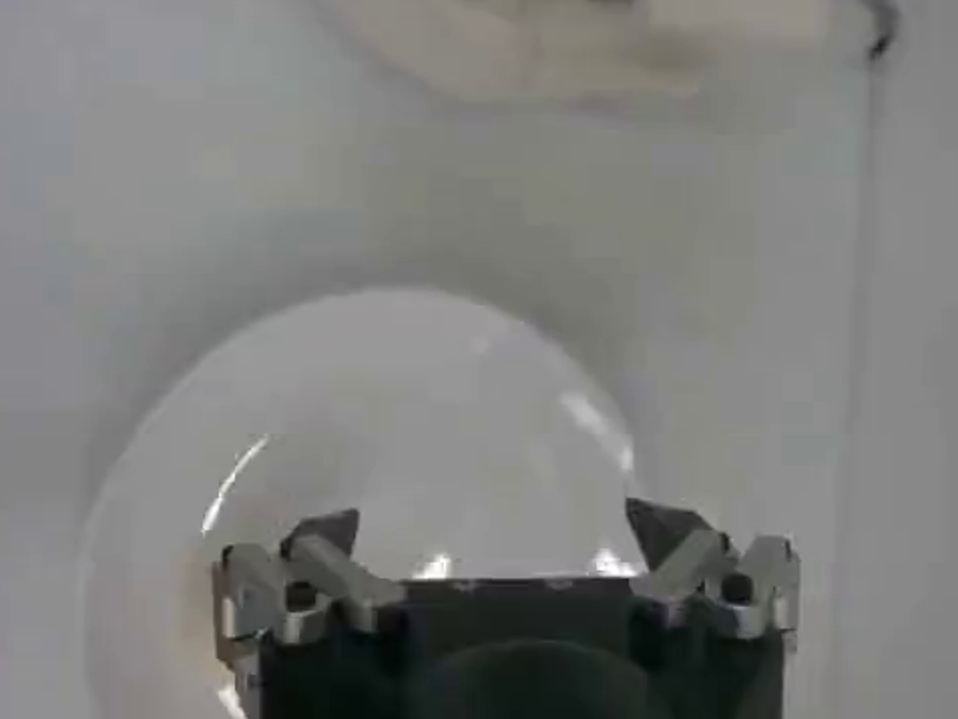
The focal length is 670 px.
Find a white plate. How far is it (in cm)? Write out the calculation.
Position in the image: (390, 402)
Endpoints: (82, 581), (597, 388)
Span in pixels = √((597 − 82)² + (581 − 388)²) = 550 px
Real span ≈ 28.2 cm
Depth = focal length × real span ÷ span in pixels = 670 × 28.2 ÷ 550 = 34.4 cm
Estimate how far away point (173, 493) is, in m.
0.324
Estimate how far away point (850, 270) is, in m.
0.478
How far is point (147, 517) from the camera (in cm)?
32.0
